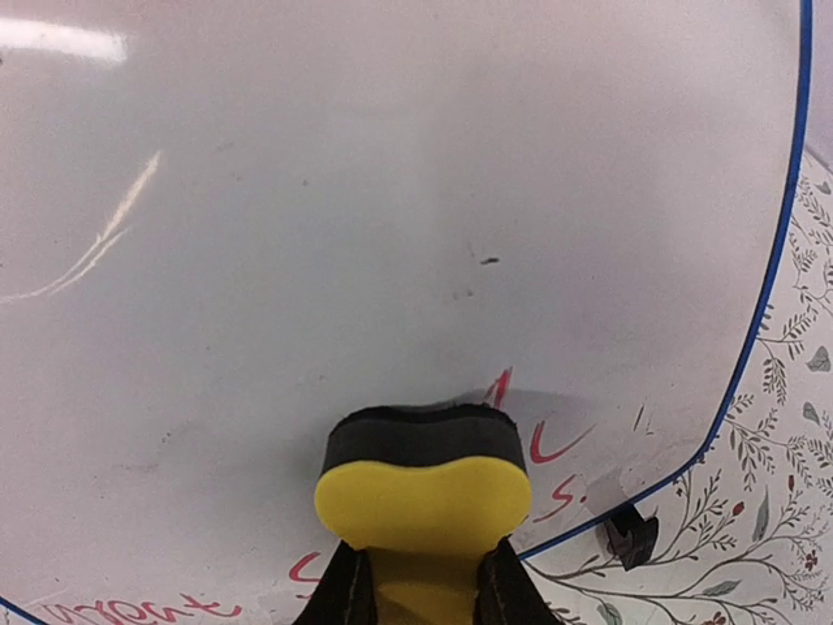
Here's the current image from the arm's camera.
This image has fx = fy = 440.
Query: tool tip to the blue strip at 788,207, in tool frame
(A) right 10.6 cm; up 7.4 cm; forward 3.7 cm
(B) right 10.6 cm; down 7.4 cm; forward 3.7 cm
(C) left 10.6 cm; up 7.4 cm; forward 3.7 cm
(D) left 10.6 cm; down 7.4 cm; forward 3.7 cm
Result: (A) right 10.6 cm; up 7.4 cm; forward 3.7 cm
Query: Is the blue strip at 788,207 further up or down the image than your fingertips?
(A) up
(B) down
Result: (A) up
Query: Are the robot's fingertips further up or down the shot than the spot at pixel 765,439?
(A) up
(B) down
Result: (B) down
